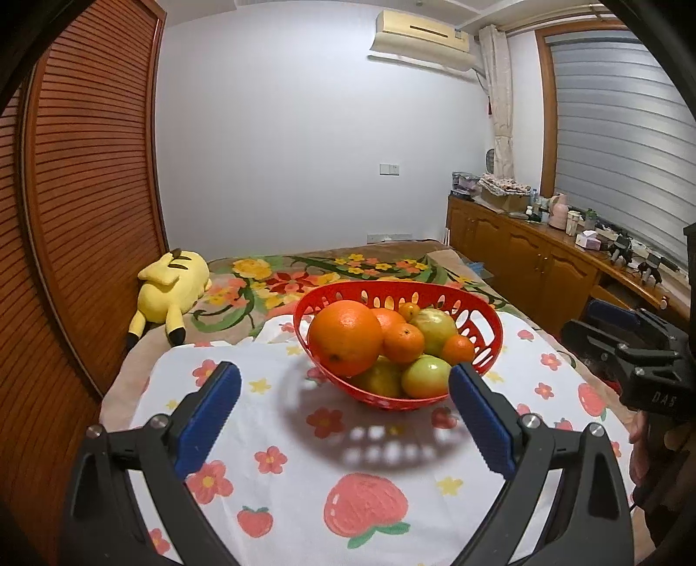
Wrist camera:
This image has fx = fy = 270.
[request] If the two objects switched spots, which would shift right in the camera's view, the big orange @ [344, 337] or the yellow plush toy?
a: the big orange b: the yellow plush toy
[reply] b
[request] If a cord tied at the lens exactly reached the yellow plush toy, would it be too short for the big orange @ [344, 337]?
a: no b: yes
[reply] a
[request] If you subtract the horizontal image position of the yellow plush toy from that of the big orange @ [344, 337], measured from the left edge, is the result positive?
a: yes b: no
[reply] a
